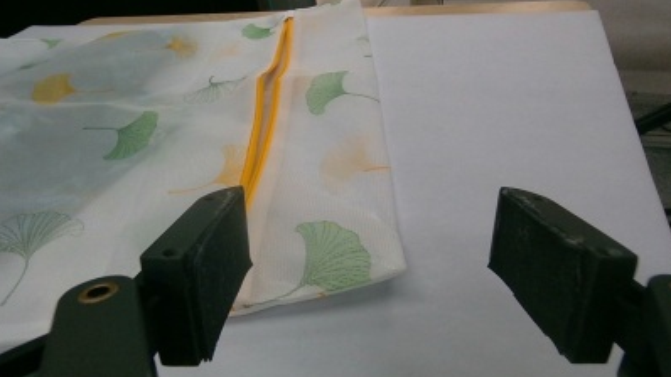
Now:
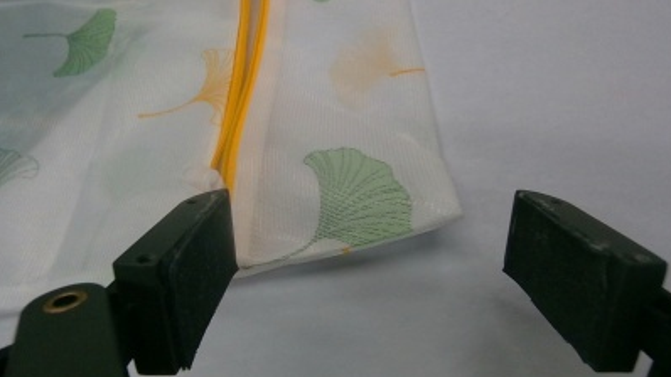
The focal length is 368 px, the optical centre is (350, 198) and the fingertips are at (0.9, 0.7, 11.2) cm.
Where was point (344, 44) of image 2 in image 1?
[332, 146]
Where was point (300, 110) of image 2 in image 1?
[296, 193]
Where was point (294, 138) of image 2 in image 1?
[289, 213]
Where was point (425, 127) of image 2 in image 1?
[387, 209]
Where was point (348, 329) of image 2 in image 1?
[323, 355]
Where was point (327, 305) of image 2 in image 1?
[308, 337]
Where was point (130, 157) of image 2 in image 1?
[158, 223]
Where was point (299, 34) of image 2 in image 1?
[298, 137]
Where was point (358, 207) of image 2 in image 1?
[333, 262]
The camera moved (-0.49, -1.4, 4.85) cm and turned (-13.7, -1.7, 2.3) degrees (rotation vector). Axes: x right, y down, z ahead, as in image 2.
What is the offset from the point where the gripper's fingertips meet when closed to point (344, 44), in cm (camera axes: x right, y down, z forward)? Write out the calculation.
Same point in image 1: (332, 146)
Lens distortion: small
With the camera's turn undone = (332, 146) rotated by (13.7, 1.7, -2.3) degrees = (338, 52)
Disparity in y = 52 - 44 = 8 px, too small to triangulate
Depth by eye ≈ 18.6 cm
Right of the camera = (x - centre x) × depth / focal length = (344 - 350) × 18.6 / 368 = -0.3 cm
Down from the camera = (y - centre y) × depth / focal length = (44 - 198) × 18.6 / 368 = -7.8 cm
Offset = (right, down, depth) - fingertips = (-0.3, -7.8, 18.6) - (0.9, 0.7, 11.2) = (-1.2, -8.5, 7.4) cm
Between the fingers? no
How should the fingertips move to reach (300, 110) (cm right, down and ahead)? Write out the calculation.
Same point in image 1: (296, 193)
Lens distortion: small
With the camera's turn undone = (296, 193) rotated by (13.7, 1.7, -2.3) degrees = (304, 105)
Disparity in y = 105 - 110 = -5 px, too small to triangulate
Depth by eye ≈ 16.7 cm
Right of the camera = (x - centre x) × depth / focal length = (300 - 350) × 16.7 / 368 = -2.3 cm
Down from the camera = (y - centre y) × depth / focal length = (110 - 198) × 16.7 / 368 = -4.0 cm
Offset = (right, down, depth) - fingertips = (-2.3, -4.0, 16.7) - (0.9, 0.7, 11.2) = (-3.2, -4.7, 5.5) cm
Between the fingers? no
